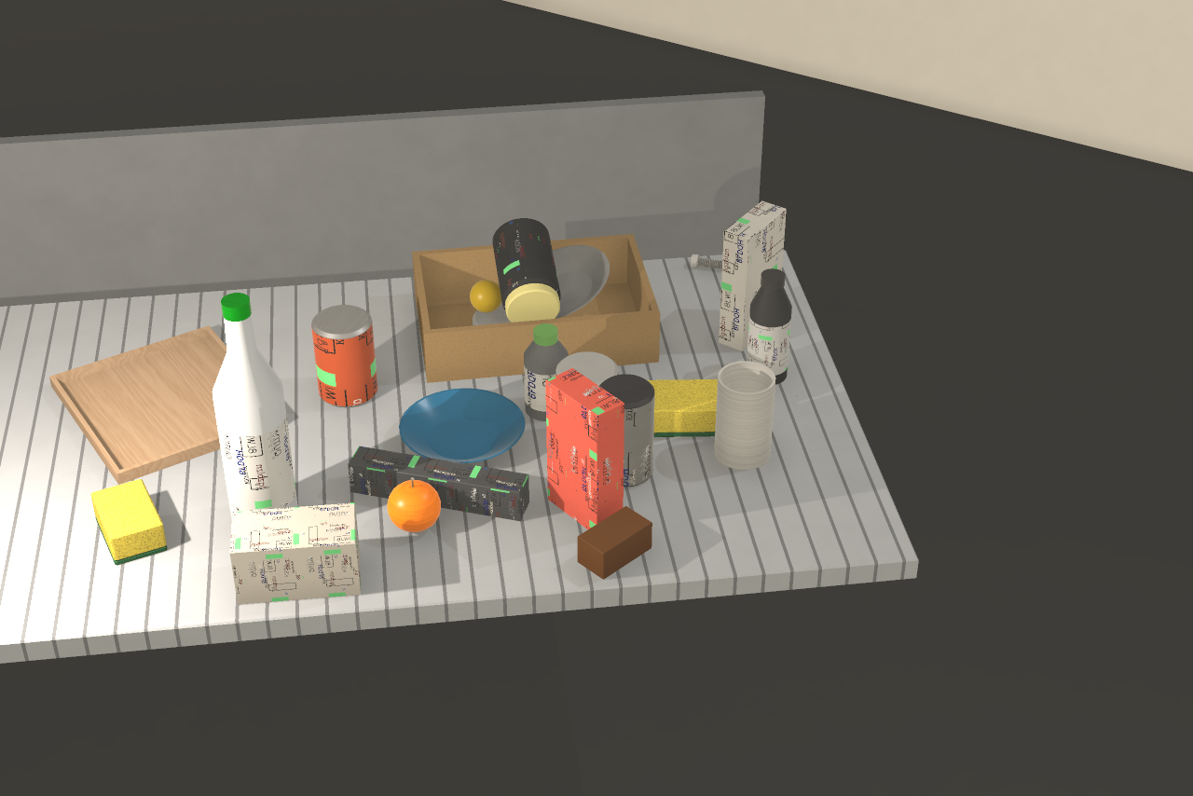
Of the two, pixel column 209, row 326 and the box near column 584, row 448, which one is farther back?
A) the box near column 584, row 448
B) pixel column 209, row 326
B
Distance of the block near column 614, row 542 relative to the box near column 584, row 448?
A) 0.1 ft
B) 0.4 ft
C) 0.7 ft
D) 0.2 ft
B
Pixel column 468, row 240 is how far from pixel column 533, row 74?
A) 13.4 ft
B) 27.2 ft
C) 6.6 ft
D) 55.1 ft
C
